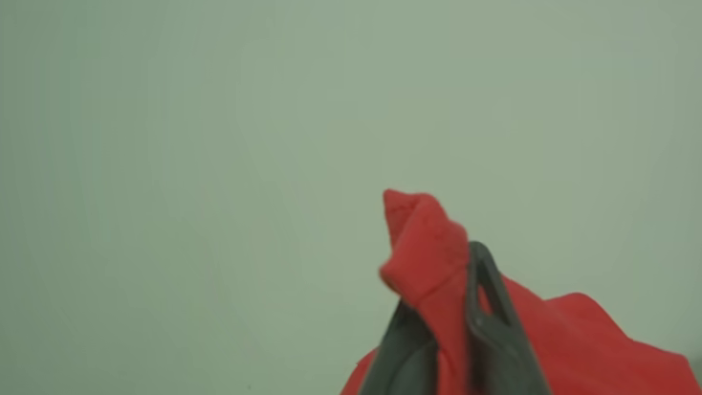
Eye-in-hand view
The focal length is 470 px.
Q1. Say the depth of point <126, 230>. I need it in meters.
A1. 0.488 meters

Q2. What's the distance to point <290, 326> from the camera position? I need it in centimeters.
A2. 53.1 centimeters

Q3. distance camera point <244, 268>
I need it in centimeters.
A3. 51.3 centimeters

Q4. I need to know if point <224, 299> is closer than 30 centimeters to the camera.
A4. nope

